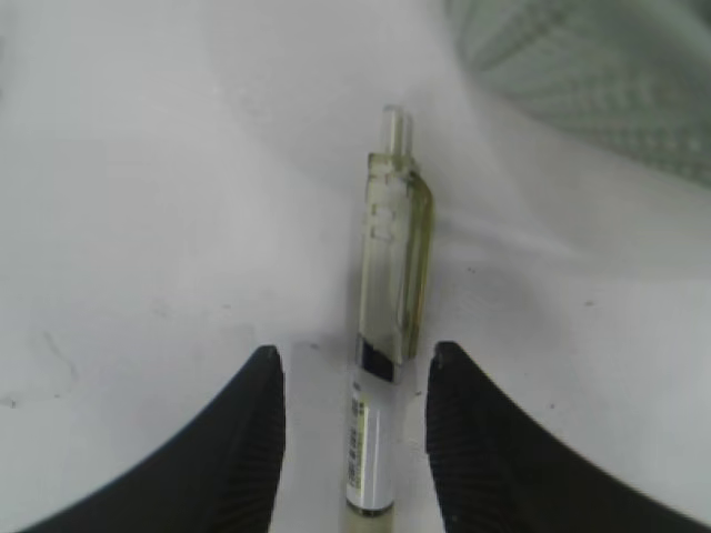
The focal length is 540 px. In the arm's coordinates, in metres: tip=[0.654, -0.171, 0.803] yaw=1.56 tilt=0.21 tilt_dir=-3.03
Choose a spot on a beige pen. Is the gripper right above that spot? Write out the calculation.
Beige pen: at (389, 333)
Where the gripper would land: (352, 347)
Offset right in the picture ≈ 0.009 m
Offset up in the picture ≈ 0.004 m
Picture right, in the arm's axes = (cos(yaw), sin(yaw)) = (cos(1.56), sin(1.56)) = (0.011, 1.000)
Picture up, in the arm's axes = (-sin(yaw), cos(yaw)) = (-1.000, 0.011)
Move = offset right × picture right + offset up × picture up = 0.009 × (0.011, 1.000) + 0.004 × (-1.000, 0.011) = (-0.004, 0.009) m
Target = tip + move = (0.654, -0.171) + (-0.004, 0.009) = (0.650, -0.162) m
Distance to move = √((-0.004)² + 0.009²) = 0.010 m
Lined up (within 0.02 m)? 0.010 < 0.02, so yes
